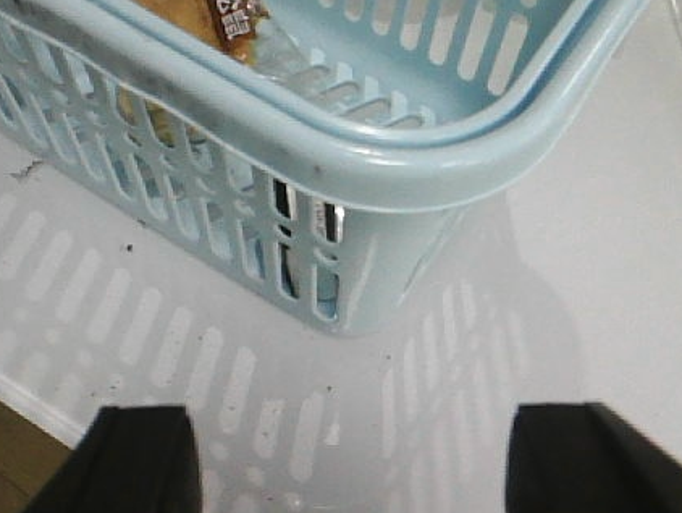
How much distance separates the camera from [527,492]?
0.099 m

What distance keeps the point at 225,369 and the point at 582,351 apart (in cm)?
17.6

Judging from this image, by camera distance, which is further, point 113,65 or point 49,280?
point 49,280

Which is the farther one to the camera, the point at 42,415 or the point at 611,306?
the point at 611,306

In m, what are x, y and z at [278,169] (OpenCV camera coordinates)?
(-0.018, -0.025, 0.226)

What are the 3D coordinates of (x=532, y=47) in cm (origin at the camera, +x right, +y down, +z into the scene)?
(9.6, -10.4, 40.0)

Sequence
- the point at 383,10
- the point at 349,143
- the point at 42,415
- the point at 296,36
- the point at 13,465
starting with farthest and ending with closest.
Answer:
the point at 13,465
the point at 296,36
the point at 383,10
the point at 42,415
the point at 349,143

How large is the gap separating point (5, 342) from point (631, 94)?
1.248 feet

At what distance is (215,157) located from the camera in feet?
0.972

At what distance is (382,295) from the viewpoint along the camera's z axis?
340 mm

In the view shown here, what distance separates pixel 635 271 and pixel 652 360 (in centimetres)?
5.1

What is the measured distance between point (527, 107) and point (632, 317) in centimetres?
21.7

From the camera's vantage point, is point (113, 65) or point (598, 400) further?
point (598, 400)

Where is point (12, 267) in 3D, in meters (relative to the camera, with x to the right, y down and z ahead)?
(-0.165, 0.006, 0.399)

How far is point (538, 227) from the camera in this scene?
17.08 inches

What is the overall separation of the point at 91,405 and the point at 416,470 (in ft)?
0.499

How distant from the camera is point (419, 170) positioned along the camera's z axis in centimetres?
21.5

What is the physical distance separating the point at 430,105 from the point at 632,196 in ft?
0.408

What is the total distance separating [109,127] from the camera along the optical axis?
0.330 meters

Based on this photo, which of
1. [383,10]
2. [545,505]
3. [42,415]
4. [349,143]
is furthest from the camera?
[383,10]

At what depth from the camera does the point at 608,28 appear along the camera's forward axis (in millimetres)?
250

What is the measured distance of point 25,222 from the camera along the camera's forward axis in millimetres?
412

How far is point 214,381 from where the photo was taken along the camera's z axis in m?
0.377
